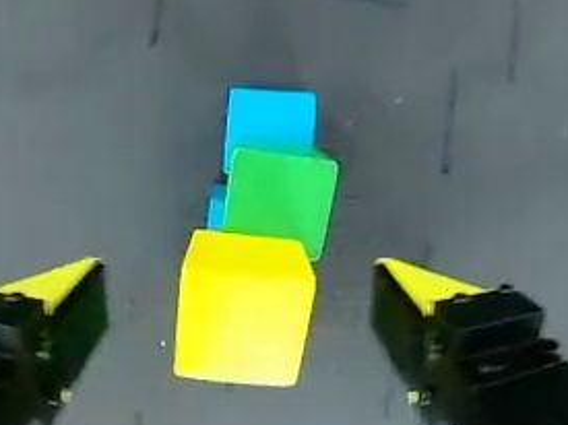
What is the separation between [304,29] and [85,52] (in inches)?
3.62

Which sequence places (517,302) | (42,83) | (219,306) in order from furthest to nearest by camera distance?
1. (42,83)
2. (219,306)
3. (517,302)

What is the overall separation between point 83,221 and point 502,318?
165mm

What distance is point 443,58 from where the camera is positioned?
0.569 ft

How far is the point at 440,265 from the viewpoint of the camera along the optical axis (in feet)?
0.65

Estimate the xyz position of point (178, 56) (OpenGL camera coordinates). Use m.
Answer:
(-0.042, 0.061, -0.163)

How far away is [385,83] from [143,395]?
0.19 meters

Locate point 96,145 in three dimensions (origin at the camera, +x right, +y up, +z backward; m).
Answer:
(-0.078, 0.026, -0.169)

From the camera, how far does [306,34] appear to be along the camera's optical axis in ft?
0.54

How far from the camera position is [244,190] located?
0.12 metres

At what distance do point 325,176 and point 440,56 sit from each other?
9.6 cm

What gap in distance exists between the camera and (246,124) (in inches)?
5.63

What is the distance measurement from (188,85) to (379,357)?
0.517 feet

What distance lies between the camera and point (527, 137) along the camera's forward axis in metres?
0.19

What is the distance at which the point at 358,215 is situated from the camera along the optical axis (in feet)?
0.62

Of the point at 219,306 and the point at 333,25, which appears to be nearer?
the point at 219,306

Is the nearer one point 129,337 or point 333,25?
point 333,25

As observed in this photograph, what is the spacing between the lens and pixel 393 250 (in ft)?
0.64

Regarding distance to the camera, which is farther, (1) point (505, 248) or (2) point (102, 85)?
(1) point (505, 248)

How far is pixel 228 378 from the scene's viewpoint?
102 mm

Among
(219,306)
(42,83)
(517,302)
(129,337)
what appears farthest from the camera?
(129,337)

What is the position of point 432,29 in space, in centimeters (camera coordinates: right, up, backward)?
(6.6, 7.6, -17.0)
